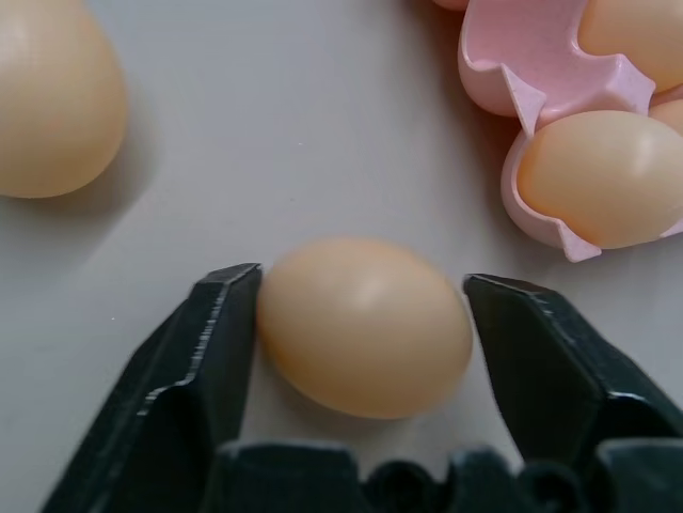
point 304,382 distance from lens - 3.3 inches
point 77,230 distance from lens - 3.8 inches
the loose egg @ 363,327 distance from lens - 3.1 inches
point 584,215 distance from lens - 4.2 inches
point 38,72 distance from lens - 2.9 inches
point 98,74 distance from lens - 3.2 inches
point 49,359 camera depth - 3.5 inches
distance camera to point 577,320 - 2.7 inches
